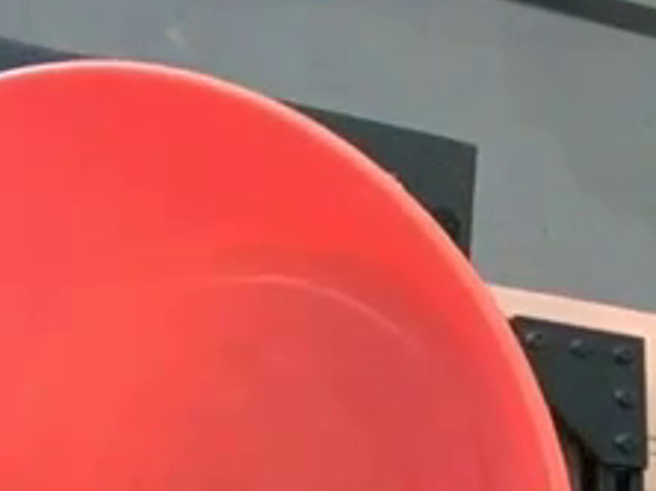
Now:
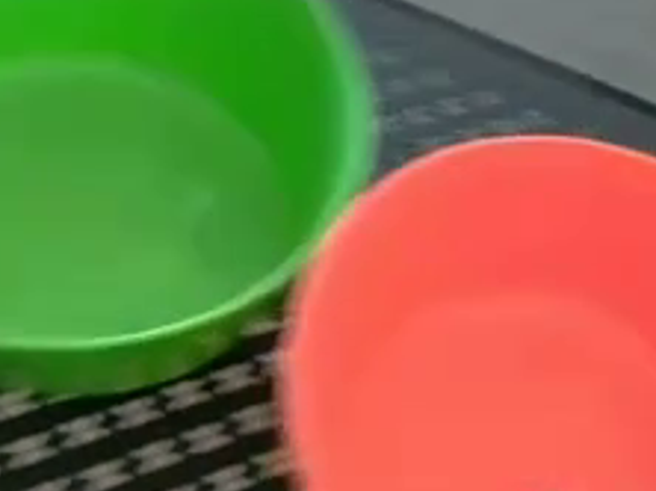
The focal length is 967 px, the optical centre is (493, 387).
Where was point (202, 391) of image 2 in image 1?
out of view
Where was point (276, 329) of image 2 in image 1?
out of view
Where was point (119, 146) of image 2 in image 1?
out of view
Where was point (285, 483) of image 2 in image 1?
out of view
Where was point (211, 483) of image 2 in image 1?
out of view
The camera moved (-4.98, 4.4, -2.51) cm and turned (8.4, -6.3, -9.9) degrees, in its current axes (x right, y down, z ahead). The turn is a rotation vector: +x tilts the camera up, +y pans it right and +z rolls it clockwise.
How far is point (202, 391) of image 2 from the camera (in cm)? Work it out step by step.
Same point in image 1: out of view, so can't triangulate
Depth ~ 21.5 cm
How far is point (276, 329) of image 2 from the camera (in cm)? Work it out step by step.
Same point in image 1: out of view, so can't triangulate
Depth ~ 22.8 cm
